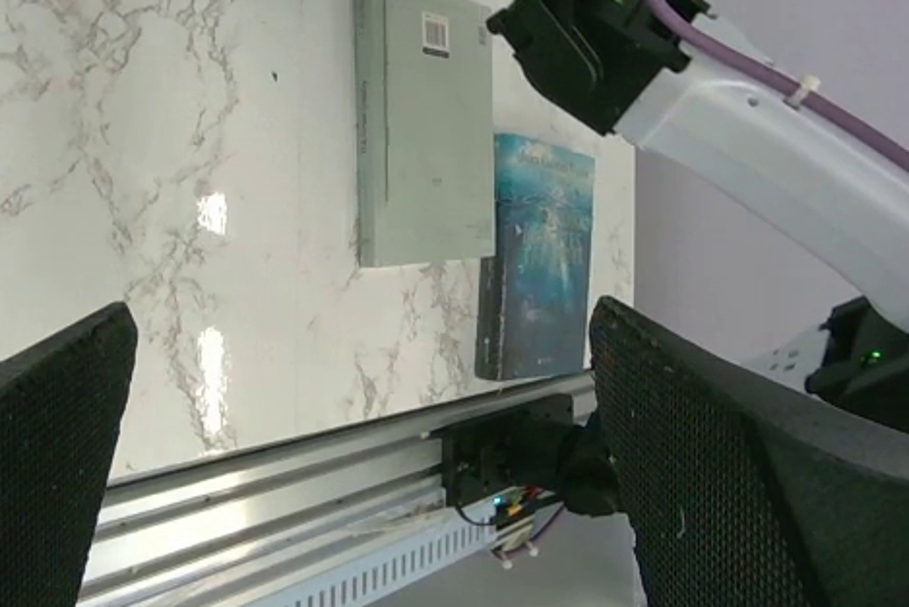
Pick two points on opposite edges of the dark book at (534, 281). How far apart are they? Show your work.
Real span ≈ 21.6 cm
Edges: (529, 377), (543, 141)
Span in the image = sqrt((543 - 529)^2 + (377 - 141)^2) = 236 px
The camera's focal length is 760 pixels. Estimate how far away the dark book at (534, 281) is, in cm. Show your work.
Depth = focal length * real span / span in the image = 760 * 21.6 / 236 = 69.6 cm
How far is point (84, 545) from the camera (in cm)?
12.2
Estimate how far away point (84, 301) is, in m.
0.419
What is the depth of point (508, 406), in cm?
70.7
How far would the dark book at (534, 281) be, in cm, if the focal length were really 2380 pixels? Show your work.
Depth = focal length * real span / span in the image = 2380 * 21.6 / 236 = 217.8 cm
